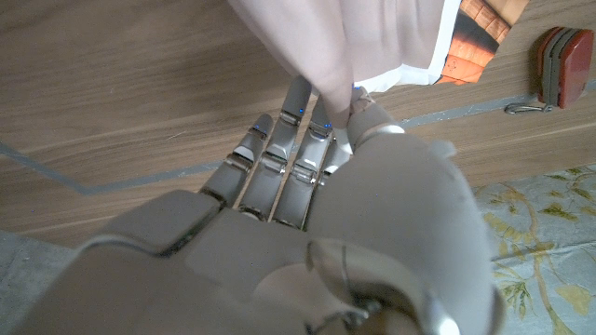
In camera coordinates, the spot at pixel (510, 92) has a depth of 28.3cm.
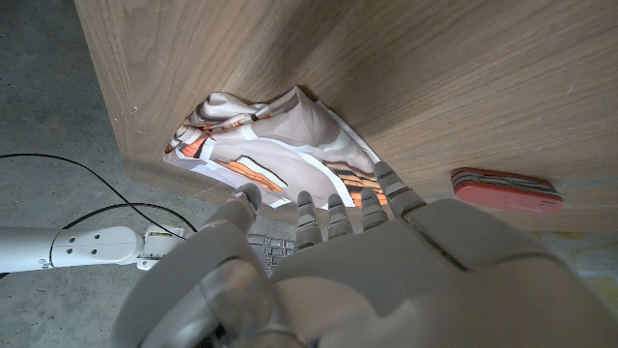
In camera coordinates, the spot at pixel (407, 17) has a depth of 12.6cm.
